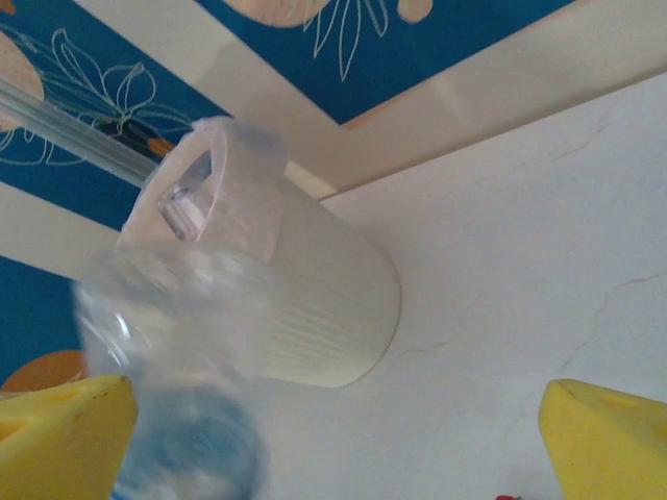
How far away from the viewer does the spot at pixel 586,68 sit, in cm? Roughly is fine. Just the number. 44
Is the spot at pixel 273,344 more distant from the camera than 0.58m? No
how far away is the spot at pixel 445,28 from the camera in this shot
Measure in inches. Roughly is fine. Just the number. 17
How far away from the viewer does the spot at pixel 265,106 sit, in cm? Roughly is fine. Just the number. 59
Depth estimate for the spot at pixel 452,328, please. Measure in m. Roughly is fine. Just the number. 0.48
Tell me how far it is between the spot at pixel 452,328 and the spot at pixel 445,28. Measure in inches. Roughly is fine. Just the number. 13
